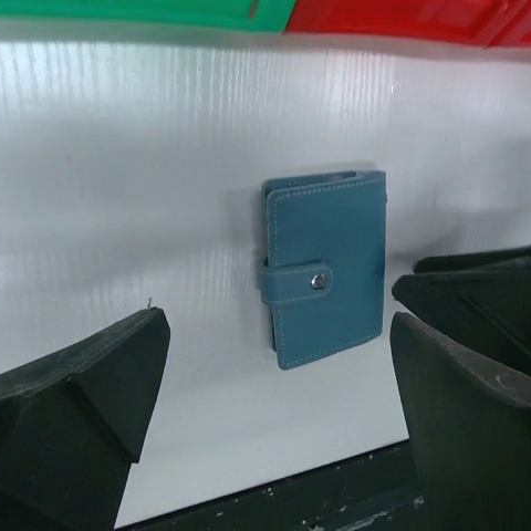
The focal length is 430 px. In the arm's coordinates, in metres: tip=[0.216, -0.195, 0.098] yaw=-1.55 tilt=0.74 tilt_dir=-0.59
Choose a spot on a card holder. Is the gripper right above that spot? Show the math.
Card holder: at (325, 220)
Spot straight below the gripper: (204, 255)
Offset right in the picture ≈ 0.061 m
Offset up in the picture ≈ 0.016 m
Picture right, in the arm's axes = (cos(yaw), sin(yaw)) = (cos(-1.55), sin(-1.55)) = (0.021, -1.000)
Picture up, in the arm's axes = (-sin(yaw), cos(yaw)) = (1.000, 0.021)
Move = offset right * picture right + offset up * picture up = 0.061 * (0.021, -1.000) + 0.016 * (1.000, 0.021) = (0.017, -0.061) m
Goal = tip + move = (0.216, -0.195) + (0.017, -0.061) = (0.233, -0.256) m
Length of the move = sqrt(0.017^2 + (-0.061)^2) = 0.063 m
Lined up (within 0.02 m)? 0.063 >= 0.02, so no
